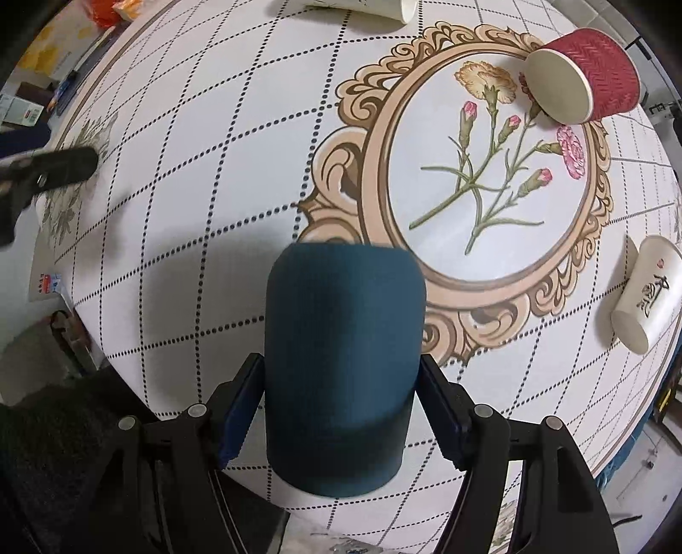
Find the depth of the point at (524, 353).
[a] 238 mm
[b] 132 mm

[b] 132 mm

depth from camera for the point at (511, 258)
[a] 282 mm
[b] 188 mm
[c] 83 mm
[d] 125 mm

[d] 125 mm

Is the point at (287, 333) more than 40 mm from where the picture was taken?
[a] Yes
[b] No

[a] Yes

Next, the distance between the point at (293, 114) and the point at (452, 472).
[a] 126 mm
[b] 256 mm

[b] 256 mm

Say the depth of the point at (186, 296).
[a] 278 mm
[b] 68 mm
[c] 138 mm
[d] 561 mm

[c] 138 mm

